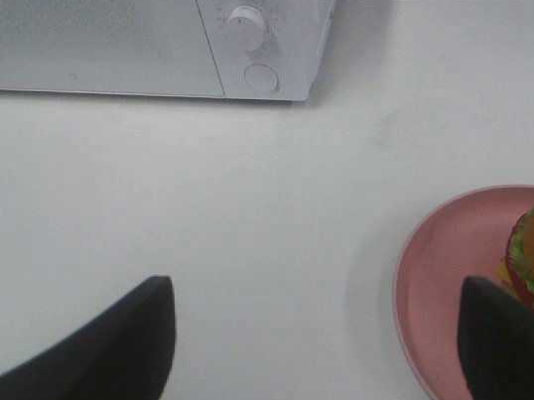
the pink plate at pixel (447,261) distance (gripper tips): 11.7 inches
